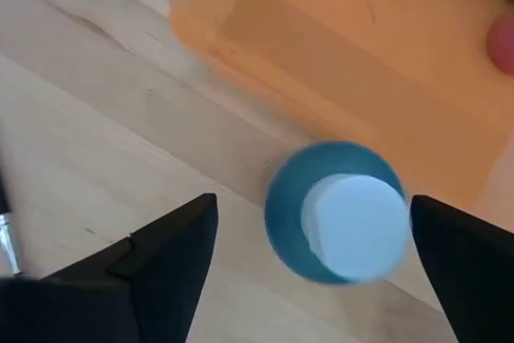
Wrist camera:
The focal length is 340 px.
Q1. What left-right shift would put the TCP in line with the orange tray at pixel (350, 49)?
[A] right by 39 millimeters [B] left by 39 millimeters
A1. A

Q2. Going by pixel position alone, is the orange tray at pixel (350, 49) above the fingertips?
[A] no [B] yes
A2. B

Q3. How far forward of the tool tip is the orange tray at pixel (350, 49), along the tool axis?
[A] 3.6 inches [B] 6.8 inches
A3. B

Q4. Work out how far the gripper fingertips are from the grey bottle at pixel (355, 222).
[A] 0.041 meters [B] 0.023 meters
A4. B

